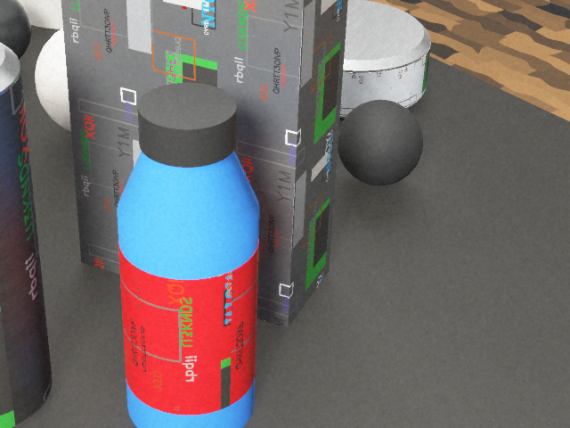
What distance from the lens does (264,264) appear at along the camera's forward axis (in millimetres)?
440

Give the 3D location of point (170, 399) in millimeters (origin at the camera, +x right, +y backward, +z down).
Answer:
(-38, -385, 62)

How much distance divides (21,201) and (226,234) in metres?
0.065

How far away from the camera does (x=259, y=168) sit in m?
0.418

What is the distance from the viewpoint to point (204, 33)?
0.399 m

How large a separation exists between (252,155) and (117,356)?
0.305ft

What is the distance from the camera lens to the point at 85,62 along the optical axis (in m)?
0.428

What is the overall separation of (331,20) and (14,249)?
0.136 metres

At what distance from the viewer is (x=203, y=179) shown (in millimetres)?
348

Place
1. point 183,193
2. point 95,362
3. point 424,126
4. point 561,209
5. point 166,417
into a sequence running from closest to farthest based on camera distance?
point 183,193, point 166,417, point 95,362, point 561,209, point 424,126

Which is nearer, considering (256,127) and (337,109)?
(256,127)

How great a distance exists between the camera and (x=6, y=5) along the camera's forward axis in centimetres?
60.7

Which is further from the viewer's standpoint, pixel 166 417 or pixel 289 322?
pixel 289 322

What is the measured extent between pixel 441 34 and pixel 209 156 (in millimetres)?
2120

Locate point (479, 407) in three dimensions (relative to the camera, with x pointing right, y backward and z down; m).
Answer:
(0.071, -0.419, 0.071)

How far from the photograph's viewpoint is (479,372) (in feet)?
1.427

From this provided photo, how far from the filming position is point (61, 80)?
537 mm

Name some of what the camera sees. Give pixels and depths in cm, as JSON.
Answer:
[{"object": "ball", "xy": [379, 142], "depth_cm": 51.7}]
